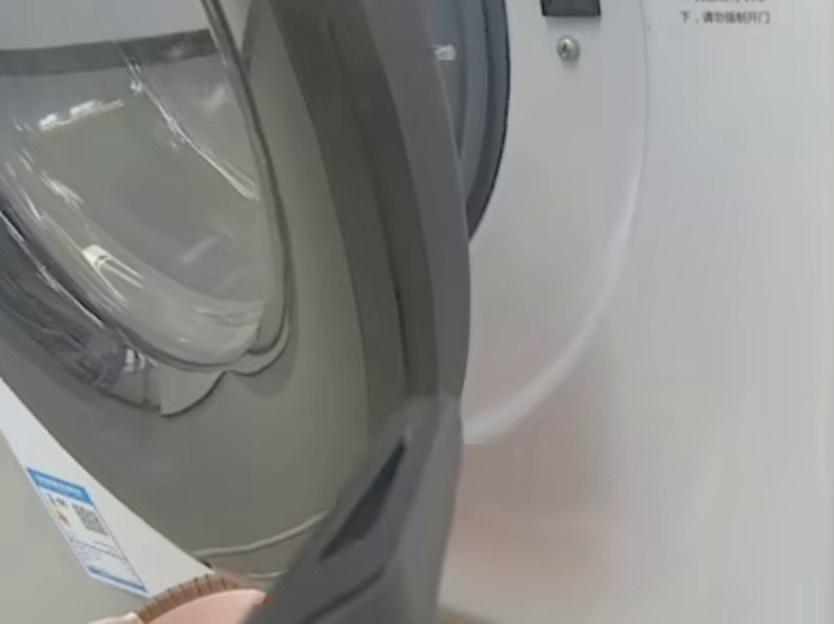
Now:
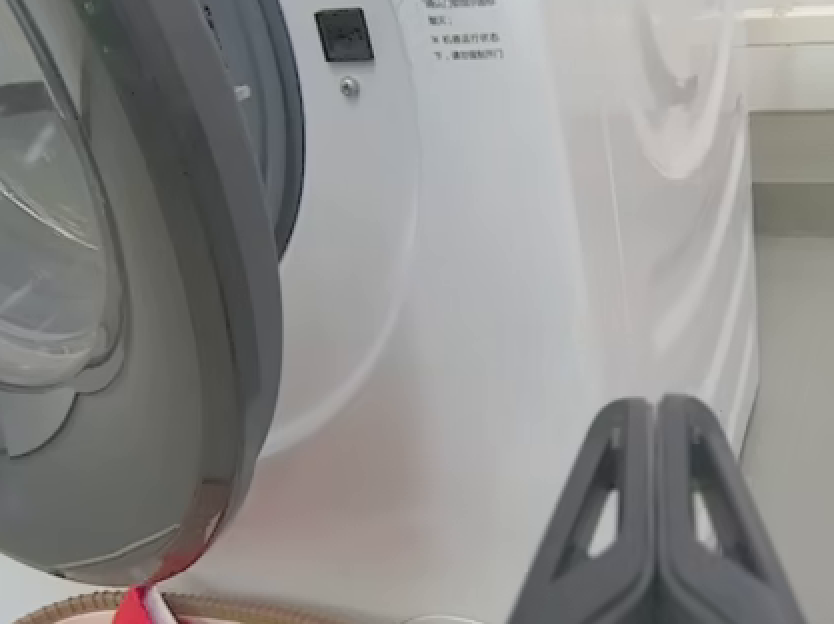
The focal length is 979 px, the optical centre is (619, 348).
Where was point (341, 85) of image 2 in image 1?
[557, 45]
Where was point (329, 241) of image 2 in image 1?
[530, 224]
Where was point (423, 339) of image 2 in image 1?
[623, 351]
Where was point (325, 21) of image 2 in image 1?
out of view
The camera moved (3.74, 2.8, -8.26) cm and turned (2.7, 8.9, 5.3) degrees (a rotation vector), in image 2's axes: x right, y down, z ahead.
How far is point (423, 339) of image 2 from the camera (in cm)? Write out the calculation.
Match in image 1: (623, 351)
Lens distortion: small
With the camera's turn undone = (623, 351) rotated by (-2.7, -8.9, -5.3) degrees = (472, 404)
Parallax in y = 404 − 339 = 65 px
Pixels from centre = 404 − 348 = 56 px
Depth = (focal length × move down − pixels from centre × move ahead) ÷ parallax = (979 × 2.8 − 56 × (-8.26)) ÷ 65 = (2741.2 − (-462.56)) ÷ 65 = 3203.76 ÷ 65 = 49.3 cm
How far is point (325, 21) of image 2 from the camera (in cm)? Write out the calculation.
Match in image 1: out of view, so can't triangulate
Estimated depth ≈ 43.4 cm
